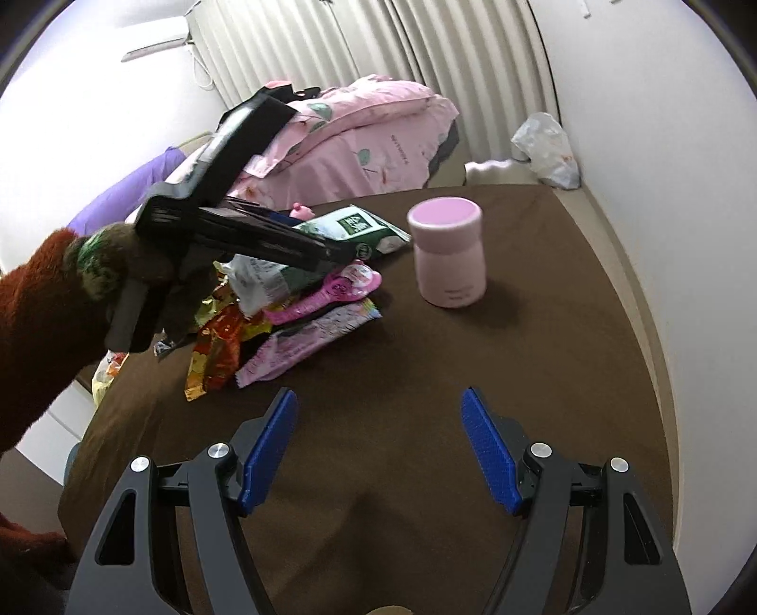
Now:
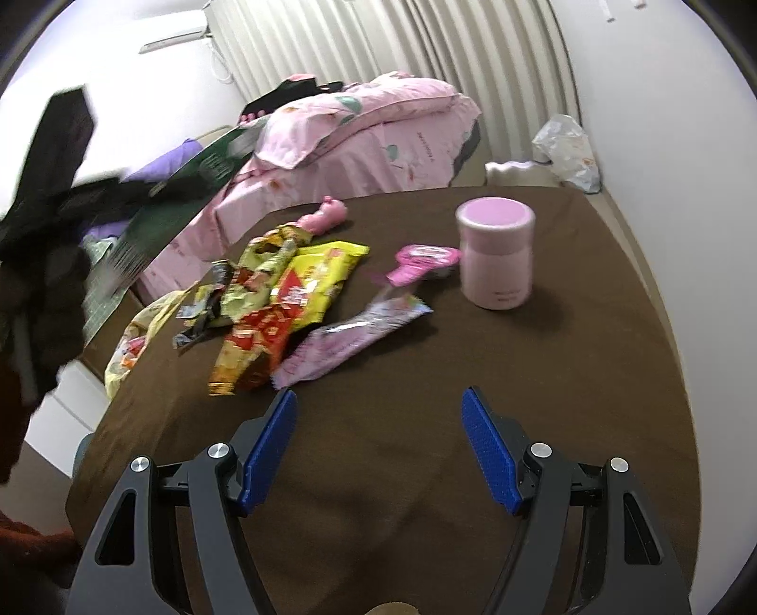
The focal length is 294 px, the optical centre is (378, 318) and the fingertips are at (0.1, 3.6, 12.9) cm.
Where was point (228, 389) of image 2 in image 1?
[200, 393]
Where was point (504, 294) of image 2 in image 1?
[456, 292]
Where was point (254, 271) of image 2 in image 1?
[222, 280]
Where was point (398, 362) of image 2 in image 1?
[351, 362]
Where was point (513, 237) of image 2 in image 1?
[461, 235]
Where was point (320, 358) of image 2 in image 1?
[277, 360]
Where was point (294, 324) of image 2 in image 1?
[258, 328]
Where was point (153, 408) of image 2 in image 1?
[135, 413]
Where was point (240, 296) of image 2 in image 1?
[207, 303]
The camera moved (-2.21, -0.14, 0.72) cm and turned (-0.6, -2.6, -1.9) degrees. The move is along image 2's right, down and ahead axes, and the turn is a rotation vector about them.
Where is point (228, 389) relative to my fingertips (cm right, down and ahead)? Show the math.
In image 1: (200, 393)
Lens distortion: too large to triangulate
Depth ~ 18.2 cm
Right of the camera ~ -10.5 cm
Down from the camera ~ 5.0 cm
From the fingertips = (right, down, depth) - fingertips = (-10.5, 5.0, 18.2) - (0.1, 3.6, 12.9) = (-10.6, 1.4, 5.3) cm
Between the fingers? no
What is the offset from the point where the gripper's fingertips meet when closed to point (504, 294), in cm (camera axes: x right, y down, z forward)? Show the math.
In image 1: (456, 292)
Lens distortion: too large to triangulate
Depth ~ 18.7 cm
Right of the camera ~ 8.6 cm
Down from the camera ~ -1.7 cm
From the fingertips = (right, down, depth) - fingertips = (8.6, -1.7, 18.7) - (0.1, 3.6, 12.9) = (8.5, -5.3, 5.8) cm
Between the fingers? no
